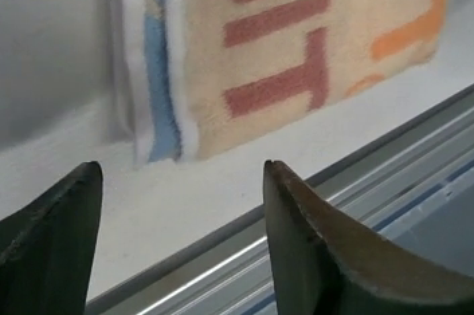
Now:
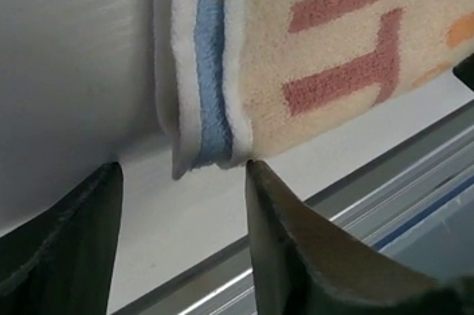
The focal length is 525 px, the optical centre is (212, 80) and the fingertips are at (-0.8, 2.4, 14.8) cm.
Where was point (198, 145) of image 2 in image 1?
[151, 141]
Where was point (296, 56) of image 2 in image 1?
[232, 67]
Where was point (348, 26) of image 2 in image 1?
[277, 42]
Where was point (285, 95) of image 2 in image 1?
[226, 100]
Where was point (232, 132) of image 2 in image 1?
[181, 130]
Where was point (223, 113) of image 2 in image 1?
[172, 114]
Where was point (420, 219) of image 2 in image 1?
[383, 226]
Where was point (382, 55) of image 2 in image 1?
[311, 67]
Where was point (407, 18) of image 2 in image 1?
[331, 35]
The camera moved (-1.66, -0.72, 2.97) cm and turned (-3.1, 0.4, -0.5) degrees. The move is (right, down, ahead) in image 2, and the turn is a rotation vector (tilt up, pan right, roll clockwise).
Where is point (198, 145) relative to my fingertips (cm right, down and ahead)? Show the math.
In image 1: (151, 141)
Lens distortion: small
Without the rotation = (151, 141) rotated by (3.1, -0.4, 0.5) degrees = (147, 112)
Parallax in x = 147 - 198 = -51 px
Pixels from centre = 147 - 212 = -65 px
Depth = (focal length * move right - pixels from centre * move ahead) / parallax = (525 * (-1.66) - (-65) * 2.97) / (-51) = (-871.5 - (-193.05)) / (-51) = -678.45 / (-51) = 13.3 cm
Right of the camera = (x - centre x) * depth / focal length = (198 - 212) * 13.3 / 525 = -0.4 cm
Down from the camera = (y - centre y) * depth / focal length = (145 - 80) * 13.3 / 525 = 1.6 cm
From the fingertips = (right, down, depth) - fingertips = (-0.4, 1.6, 13.3) - (-0.8, 2.4, 14.8) = (0.4, -0.8, -1.5) cm
Between the fingers? maybe
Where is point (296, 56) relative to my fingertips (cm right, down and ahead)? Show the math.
In image 1: (232, 67)
Lens distortion: small
Without the rotation = (232, 67) rotated by (3.1, -0.4, 0.5) degrees = (229, 39)
Parallax in x = 229 - 296 = -67 px
Pixels from centre = 229 - 212 = 17 px
Depth = (focal length * move right - pixels from centre * move ahead) / parallax = (525 * (-1.66) - 17 * 2.97) / (-67) = (-871.5 - 50.49) / (-67) = -921.99 / (-67) = 13.8 cm
Right of the camera = (x - centre x) * depth / focal length = (296 - 212) * 13.8 / 525 = 2.2 cm
Down from the camera = (y - centre y) * depth / focal length = (56 - 80) * 13.8 / 525 = -0.6 cm
From the fingertips = (right, down, depth) - fingertips = (2.2, -0.6, 13.8) - (-0.8, 2.4, 14.8) = (3.0, -3.0, -1.0) cm
Between the fingers? no
